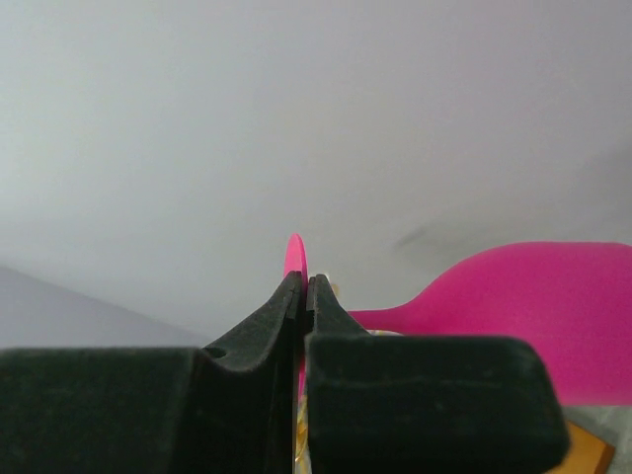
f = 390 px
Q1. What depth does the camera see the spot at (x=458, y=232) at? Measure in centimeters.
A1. 40 cm

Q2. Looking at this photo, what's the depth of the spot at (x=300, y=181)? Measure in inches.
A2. 15 in

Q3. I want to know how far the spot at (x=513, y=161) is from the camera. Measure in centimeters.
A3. 31 cm

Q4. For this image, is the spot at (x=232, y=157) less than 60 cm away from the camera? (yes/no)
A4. yes

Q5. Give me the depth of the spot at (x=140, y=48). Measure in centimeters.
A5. 29 cm

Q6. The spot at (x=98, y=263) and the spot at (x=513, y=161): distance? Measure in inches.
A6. 25 in

